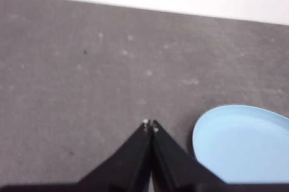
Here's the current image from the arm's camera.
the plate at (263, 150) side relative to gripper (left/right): right
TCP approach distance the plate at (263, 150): 21cm
